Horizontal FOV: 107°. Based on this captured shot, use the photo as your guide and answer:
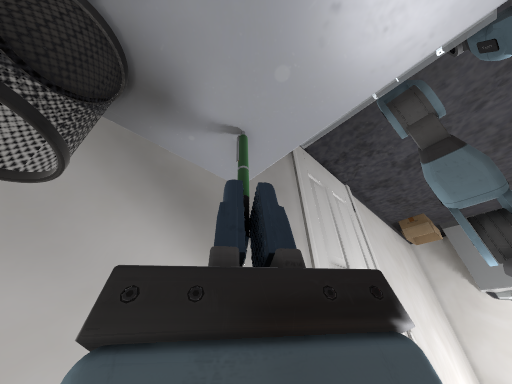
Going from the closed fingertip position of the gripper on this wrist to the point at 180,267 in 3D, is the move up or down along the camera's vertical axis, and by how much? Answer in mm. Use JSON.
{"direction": "down", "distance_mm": 17}

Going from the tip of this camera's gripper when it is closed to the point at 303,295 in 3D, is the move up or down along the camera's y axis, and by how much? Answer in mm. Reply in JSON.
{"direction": "down", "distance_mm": 26}

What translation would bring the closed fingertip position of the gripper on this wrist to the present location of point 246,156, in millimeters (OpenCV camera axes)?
(-2, -41, 45)

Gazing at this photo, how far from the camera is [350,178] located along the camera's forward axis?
5.554 ft

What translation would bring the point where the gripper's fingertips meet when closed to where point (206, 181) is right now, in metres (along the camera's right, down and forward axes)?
(-0.148, -0.040, 0.461)

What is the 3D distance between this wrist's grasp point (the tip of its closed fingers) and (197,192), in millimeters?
449

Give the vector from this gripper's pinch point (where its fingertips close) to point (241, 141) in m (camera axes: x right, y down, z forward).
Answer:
(-0.008, -0.058, 0.057)

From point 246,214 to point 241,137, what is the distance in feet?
0.298

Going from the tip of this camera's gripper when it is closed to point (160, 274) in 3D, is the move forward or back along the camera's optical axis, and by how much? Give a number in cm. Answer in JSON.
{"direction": "back", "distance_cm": 7.3}

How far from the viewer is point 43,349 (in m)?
0.256

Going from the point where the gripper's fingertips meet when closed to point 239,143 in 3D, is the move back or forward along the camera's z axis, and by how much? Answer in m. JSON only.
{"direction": "forward", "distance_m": 0.058}

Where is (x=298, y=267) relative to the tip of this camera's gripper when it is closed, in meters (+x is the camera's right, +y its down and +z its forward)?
(0.024, 0.022, -0.056)

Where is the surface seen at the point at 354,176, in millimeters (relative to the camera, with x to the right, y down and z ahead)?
(870, -137, 1671)

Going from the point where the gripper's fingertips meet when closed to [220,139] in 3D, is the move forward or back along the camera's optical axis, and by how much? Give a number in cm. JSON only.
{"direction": "forward", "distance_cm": 8.3}

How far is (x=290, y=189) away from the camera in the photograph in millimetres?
964

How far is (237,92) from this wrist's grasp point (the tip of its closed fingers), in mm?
106

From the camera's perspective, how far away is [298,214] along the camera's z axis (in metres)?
0.908

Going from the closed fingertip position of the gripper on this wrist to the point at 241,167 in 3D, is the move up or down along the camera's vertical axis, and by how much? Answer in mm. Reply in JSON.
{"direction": "up", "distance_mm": 29}
